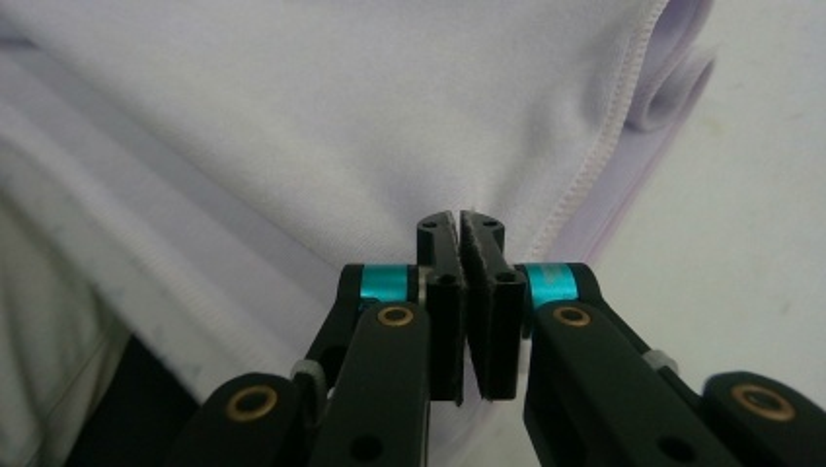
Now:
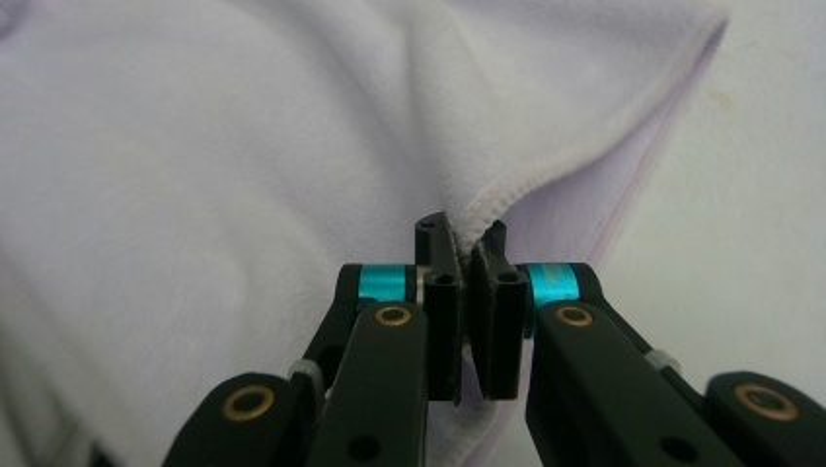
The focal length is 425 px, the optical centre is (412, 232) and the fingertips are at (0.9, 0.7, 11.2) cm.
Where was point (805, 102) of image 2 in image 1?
[778, 135]
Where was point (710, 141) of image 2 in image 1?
[702, 156]
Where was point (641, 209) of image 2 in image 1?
[644, 204]
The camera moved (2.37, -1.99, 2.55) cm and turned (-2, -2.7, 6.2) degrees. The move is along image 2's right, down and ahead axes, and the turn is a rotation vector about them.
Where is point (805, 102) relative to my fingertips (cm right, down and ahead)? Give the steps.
Match in image 1: (778, 135)
Lens distortion: small
Corrected for the turn = (778, 135) rotated by (2, 2.7, -6.2) degrees = (804, 72)
Disparity in y = 72 − 102 = -30 px
Pixels from centre = 72 − 232 = -160 px
Depth = (focal length × move down − pixels from centre × move ahead) / disparity = (425 × (-1.99) − (-160) × 2.55) / (-30) = (-845.75 − (-408)) / (-30) = -437.75 / (-30) = 14.6 cm
Right of the camera = (x − centre x) × depth / focal length = (805 − 412) × 14.6 / 425 = 13.5 cm
Down from the camera = (y − centre y) × depth / focal length = (102 − 232) × 14.6 / 425 = -4.5 cm
From the fingertips = (right, down, depth) − fingertips = (13.5, -4.5, 14.6) − (0.9, 0.7, 11.2) = (12.6, -5.2, 3.4) cm
Between the fingers? no
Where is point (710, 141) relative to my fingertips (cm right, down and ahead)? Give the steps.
Match in image 1: (702, 156)
Lens distortion: small
Corrected for the turn = (702, 156) rotated by (2, 2.7, -6.2) degrees = (724, 104)
Disparity in y = 104 − 141 = -37 px
Pixels from centre = 104 − 232 = -128 px
Depth = (focal length × move down − pixels from centre × move ahead) / disparity = (425 × (-1.99) − (-128) × 2.55) / (-37) = (-845.75 − (-326.4)) / (-37) = -519.35 / (-37) = 14.0 cm
Right of the camera = (x − centre x) × depth / focal length = (710 − 412) × 14.0 / 425 = 9.8 cm
Down from the camera = (y − centre y) × depth / focal length = (141 − 232) × 14.0 / 425 = -3.0 cm
From the fingertips = (right, down, depth) − fingertips = (9.8, -3.0, 14.0) − (0.9, 0.7, 11.2) = (8.9, -3.7, 2.8) cm
Between the fingers? no
